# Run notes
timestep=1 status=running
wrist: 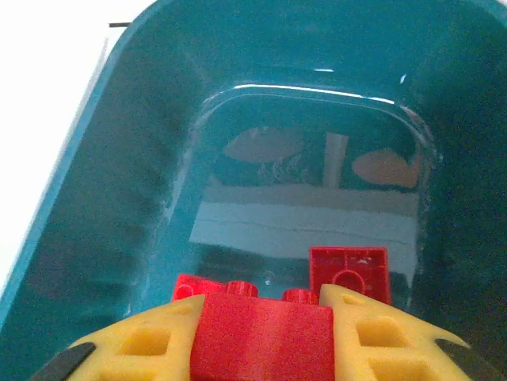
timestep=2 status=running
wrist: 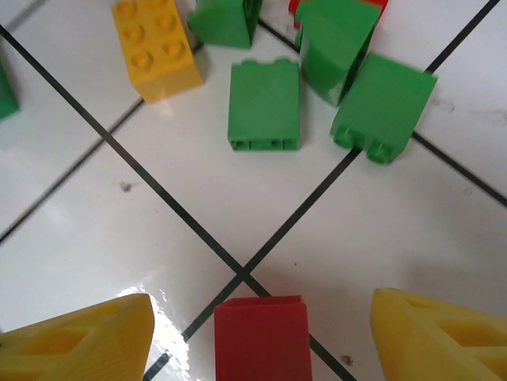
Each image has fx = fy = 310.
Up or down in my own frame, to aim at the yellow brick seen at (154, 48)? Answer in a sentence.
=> The answer is up.
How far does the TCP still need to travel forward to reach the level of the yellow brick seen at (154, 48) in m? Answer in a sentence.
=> It's 0.096 metres.
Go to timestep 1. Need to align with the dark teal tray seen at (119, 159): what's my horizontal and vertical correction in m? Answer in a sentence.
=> The move is 0.065 metres to the left and 0.022 metres up.
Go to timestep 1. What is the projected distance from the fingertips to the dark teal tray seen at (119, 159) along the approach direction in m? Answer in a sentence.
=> It's 0.069 metres.
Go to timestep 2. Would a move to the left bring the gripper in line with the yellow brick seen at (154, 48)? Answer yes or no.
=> yes
